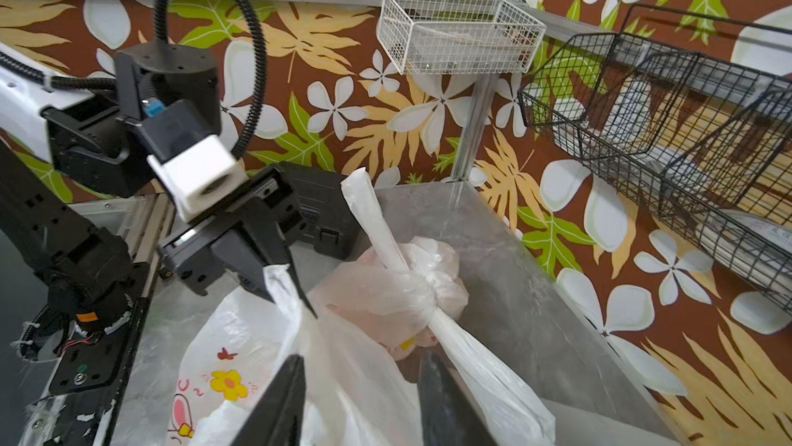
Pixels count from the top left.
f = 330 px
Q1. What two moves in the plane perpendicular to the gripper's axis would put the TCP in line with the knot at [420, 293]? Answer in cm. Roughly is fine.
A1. 7 centimetres to the right, 19 centimetres down.

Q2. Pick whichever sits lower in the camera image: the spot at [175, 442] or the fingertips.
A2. The spot at [175, 442].

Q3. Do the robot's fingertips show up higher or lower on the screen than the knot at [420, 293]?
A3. Lower.

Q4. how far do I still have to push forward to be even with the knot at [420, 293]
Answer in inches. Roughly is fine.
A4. ~9 inches.

